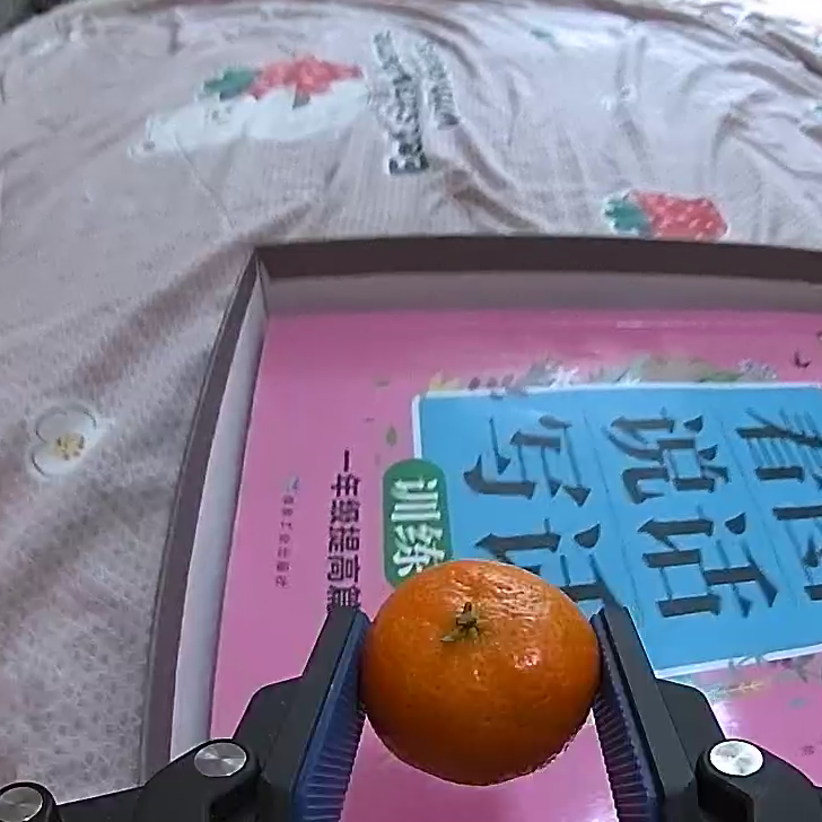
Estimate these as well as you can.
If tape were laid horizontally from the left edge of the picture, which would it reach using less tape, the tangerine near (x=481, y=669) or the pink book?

The tangerine

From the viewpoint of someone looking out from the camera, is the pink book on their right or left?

Right

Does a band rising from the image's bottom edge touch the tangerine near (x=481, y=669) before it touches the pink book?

Yes

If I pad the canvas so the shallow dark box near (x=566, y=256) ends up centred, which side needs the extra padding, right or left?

Right

